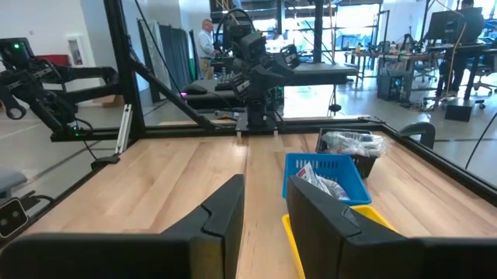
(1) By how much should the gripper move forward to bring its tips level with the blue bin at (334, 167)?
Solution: 305 millimeters
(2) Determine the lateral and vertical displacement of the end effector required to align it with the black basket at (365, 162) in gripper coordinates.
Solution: right: 205 millimeters, down: 141 millimeters
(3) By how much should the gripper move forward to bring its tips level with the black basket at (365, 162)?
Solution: 320 millimeters
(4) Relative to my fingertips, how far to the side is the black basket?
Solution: right: 205 millimeters
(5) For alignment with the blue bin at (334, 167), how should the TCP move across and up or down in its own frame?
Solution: right: 144 millimeters, down: 143 millimeters
